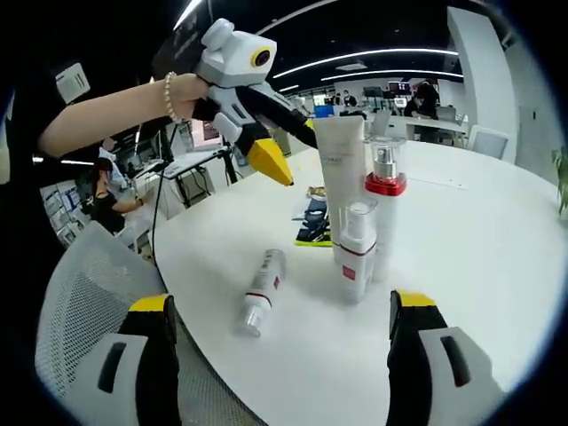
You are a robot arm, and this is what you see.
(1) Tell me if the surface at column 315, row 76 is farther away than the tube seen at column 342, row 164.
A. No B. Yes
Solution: B
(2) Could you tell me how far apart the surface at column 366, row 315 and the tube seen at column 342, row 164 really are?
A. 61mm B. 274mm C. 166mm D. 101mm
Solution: C
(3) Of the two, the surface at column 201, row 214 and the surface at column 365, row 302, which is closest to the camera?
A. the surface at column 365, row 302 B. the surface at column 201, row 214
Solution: A
